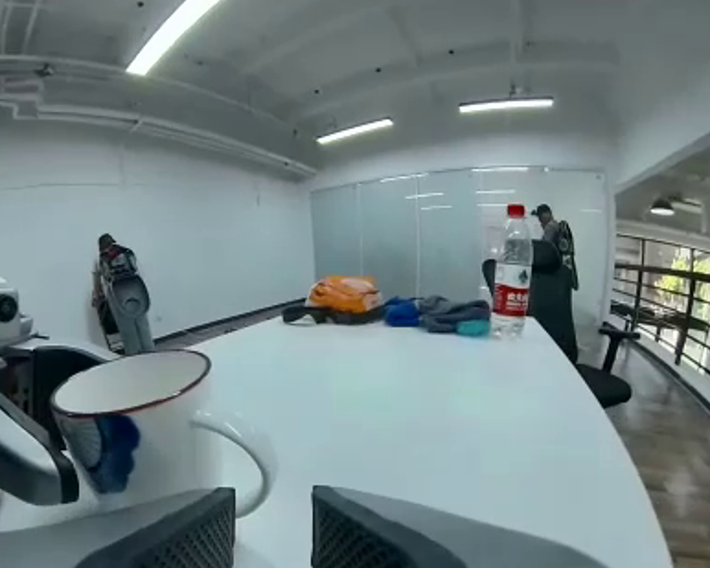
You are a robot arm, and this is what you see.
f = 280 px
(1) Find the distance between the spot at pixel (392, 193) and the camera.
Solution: 549 cm
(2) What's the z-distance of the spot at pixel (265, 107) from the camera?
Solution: 459 cm
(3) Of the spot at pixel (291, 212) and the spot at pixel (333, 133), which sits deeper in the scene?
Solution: the spot at pixel (291, 212)
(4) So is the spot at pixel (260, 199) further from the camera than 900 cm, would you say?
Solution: no
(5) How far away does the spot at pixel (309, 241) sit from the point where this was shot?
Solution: 630 cm
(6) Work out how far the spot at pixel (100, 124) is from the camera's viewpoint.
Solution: 224 cm
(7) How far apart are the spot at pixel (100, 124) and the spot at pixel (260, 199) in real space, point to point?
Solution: 295 cm
